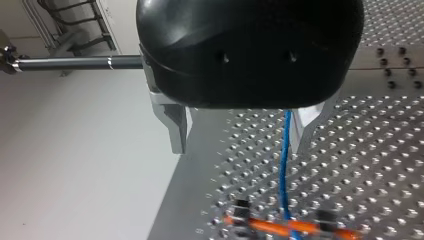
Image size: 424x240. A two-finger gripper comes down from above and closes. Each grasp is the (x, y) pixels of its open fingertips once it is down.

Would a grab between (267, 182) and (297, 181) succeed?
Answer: Yes

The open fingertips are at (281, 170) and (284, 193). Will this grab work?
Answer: No

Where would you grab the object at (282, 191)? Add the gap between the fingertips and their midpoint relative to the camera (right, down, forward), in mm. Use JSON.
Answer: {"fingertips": [[267, 196], [299, 196]], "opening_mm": 30, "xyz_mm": [65, 65, 293]}

